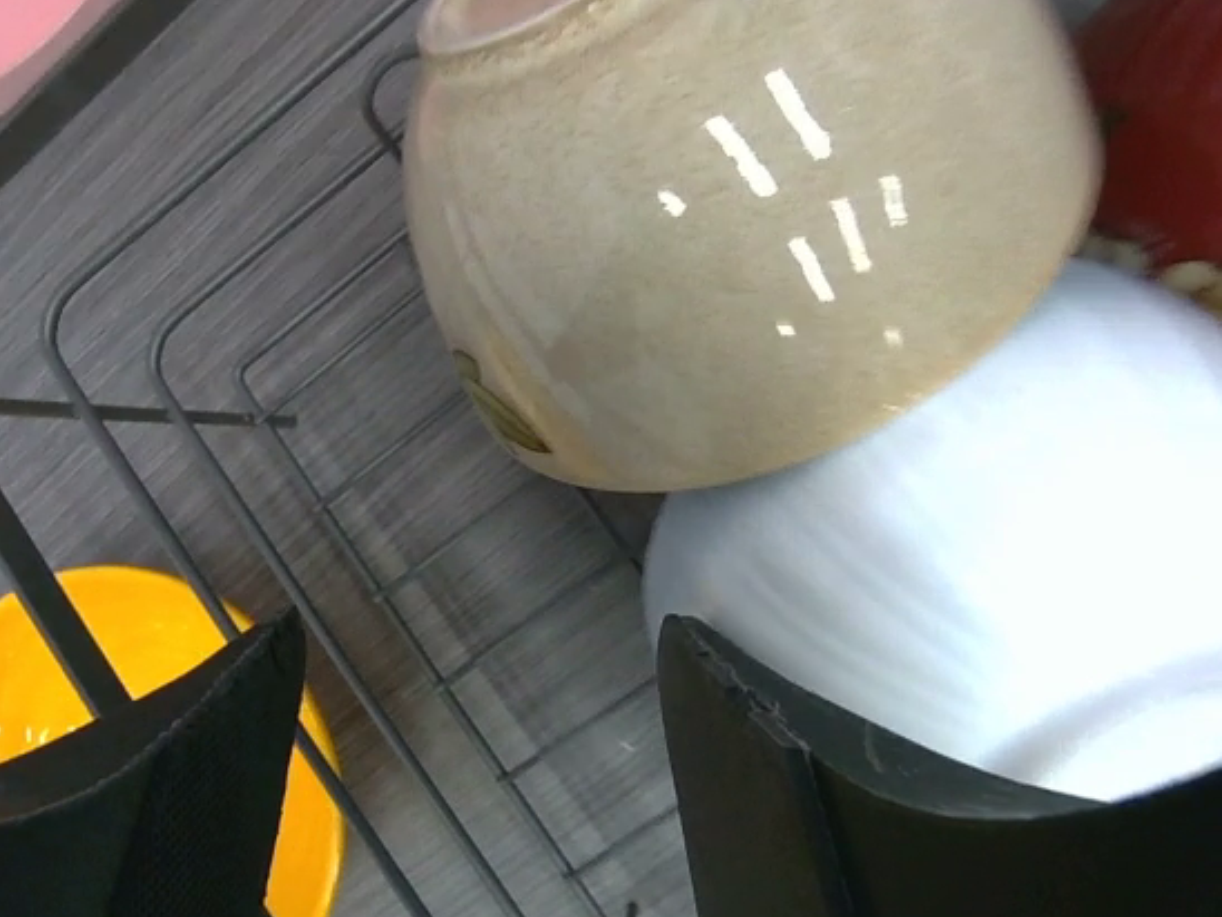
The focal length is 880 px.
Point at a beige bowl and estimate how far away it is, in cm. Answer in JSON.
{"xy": [723, 221], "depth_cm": 11.5}
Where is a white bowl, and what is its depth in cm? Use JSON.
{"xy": [991, 576], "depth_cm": 12.1}
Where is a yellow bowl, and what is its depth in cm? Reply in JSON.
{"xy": [1, 699], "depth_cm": 24.4}
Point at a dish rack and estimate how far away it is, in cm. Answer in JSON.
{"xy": [456, 634], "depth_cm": 25.6}
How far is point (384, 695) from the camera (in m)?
0.26
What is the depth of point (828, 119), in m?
0.11
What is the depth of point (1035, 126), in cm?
11.6
